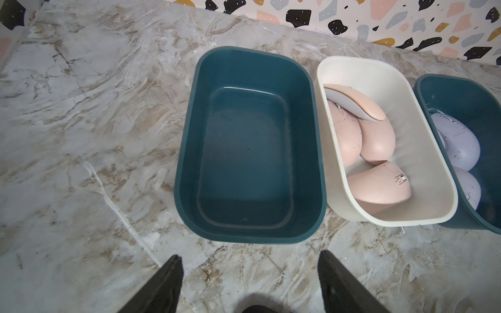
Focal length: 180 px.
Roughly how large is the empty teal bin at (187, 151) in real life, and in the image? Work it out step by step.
Physical size ~ 23.9 cm
Edge pixels: (246, 243), (263, 51)
Size in the image = sqrt((263 - 246)**2 + (243 - 51)**2) = 193 px
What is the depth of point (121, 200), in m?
0.220
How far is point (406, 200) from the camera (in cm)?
25.6
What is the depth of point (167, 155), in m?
0.249
